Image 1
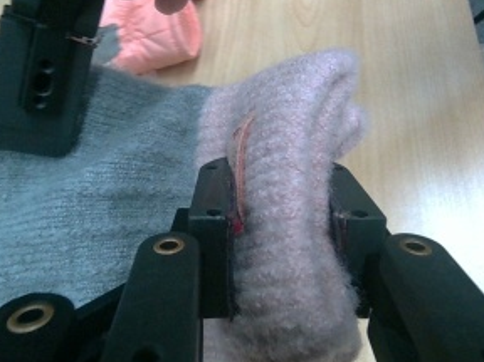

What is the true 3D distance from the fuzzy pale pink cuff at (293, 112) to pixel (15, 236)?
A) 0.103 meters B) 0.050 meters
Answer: A
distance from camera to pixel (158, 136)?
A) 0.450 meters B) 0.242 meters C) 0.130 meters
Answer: C
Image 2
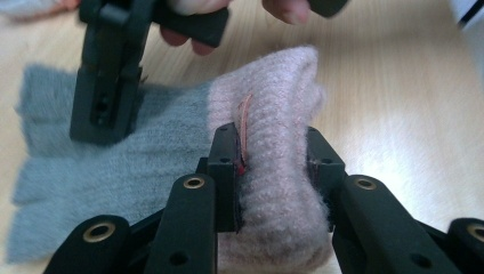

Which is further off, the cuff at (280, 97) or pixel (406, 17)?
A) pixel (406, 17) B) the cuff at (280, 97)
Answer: A
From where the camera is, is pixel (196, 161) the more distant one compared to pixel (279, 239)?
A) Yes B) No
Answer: A
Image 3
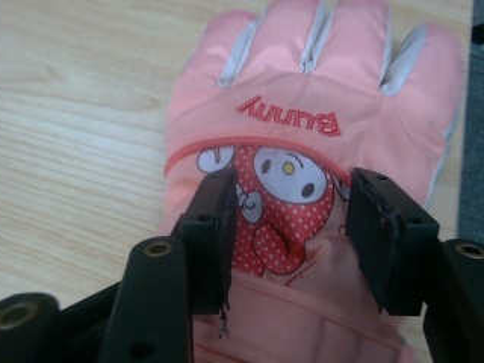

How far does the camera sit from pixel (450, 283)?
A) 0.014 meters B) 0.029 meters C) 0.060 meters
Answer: C
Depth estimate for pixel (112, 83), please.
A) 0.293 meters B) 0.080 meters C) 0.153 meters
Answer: C
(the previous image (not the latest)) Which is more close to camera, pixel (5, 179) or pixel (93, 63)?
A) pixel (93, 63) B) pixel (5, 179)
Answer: A
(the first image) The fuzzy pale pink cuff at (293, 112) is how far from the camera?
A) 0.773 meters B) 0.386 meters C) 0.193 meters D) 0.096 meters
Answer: D
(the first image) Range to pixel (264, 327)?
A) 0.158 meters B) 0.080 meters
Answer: B
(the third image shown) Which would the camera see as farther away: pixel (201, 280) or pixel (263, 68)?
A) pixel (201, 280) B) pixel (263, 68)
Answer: B
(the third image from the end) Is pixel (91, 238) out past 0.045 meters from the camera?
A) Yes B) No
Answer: A
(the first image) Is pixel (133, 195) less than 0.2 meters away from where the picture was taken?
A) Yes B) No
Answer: A
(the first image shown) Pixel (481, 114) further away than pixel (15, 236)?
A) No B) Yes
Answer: B
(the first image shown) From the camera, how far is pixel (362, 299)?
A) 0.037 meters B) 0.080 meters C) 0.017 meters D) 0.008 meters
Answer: B
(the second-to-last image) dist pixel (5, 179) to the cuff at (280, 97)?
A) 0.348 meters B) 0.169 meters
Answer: B
